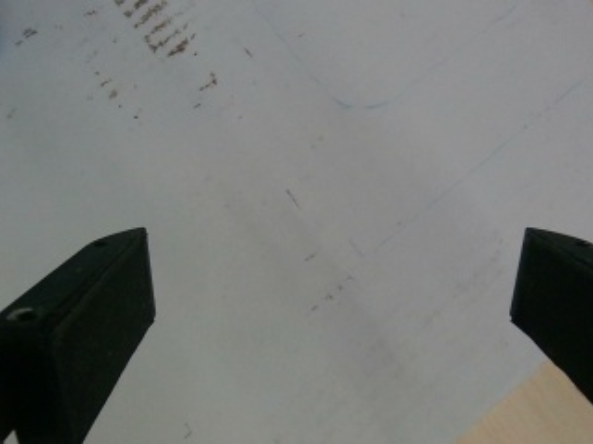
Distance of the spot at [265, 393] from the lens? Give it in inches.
9.7 in
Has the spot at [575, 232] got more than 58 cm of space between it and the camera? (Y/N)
N
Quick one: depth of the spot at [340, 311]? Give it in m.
0.254 m
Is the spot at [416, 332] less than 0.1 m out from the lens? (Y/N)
N
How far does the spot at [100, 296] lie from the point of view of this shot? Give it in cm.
7.0 cm
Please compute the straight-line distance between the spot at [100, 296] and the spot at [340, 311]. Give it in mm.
199 mm
